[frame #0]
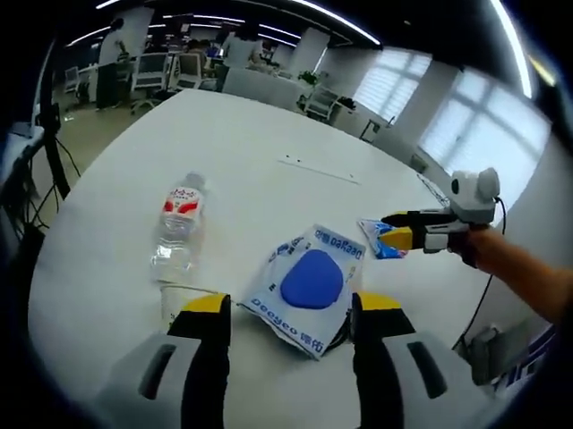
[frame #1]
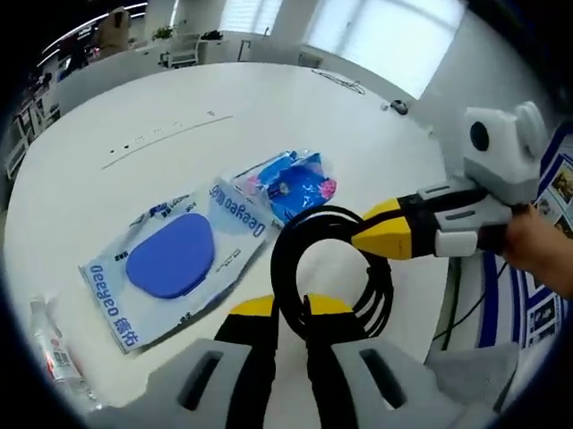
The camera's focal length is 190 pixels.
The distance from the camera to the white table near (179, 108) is 1 ft.
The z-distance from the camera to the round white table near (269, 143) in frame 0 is 2 ft.
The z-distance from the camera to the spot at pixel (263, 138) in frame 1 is 1 ft.
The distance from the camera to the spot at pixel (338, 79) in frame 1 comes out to 4 ft.
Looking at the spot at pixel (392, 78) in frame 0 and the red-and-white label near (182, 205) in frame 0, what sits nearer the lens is the red-and-white label near (182, 205) in frame 0.
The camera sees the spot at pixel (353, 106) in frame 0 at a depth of 10 ft.
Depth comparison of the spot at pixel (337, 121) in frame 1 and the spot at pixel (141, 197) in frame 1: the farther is the spot at pixel (337, 121) in frame 1.
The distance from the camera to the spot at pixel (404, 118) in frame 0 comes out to 8 ft.
